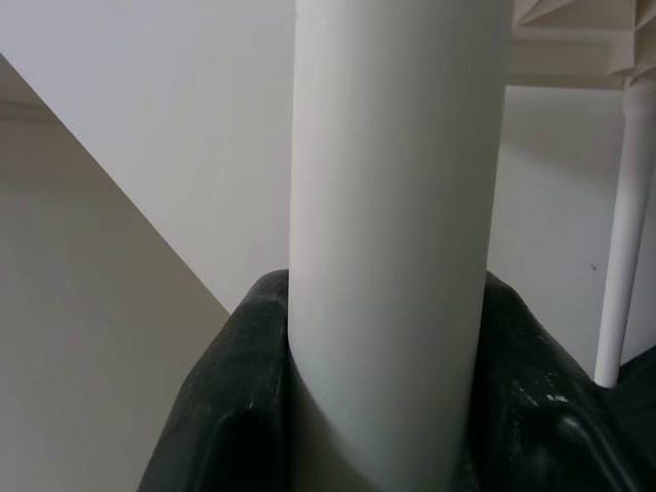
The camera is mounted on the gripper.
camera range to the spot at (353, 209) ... 6 centimetres.
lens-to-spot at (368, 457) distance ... 6 centimetres.
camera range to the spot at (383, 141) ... 6 centimetres.
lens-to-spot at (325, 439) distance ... 6 centimetres.
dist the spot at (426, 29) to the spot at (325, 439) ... 6 centimetres.
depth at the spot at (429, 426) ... 6 centimetres.
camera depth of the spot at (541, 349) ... 6 centimetres.
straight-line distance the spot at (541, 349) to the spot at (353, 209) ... 3 centimetres.
